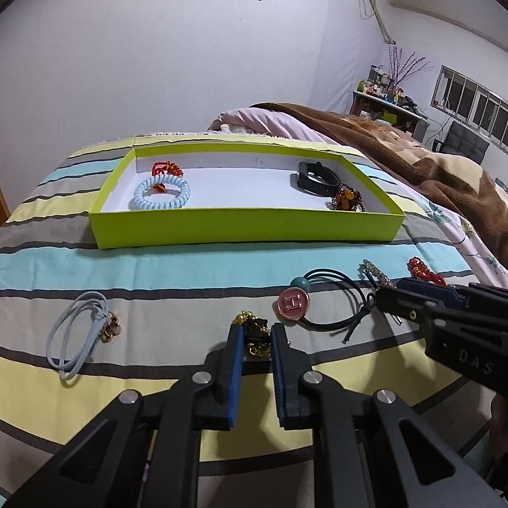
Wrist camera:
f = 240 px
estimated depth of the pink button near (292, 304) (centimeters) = 14.5
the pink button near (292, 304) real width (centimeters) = 2.0
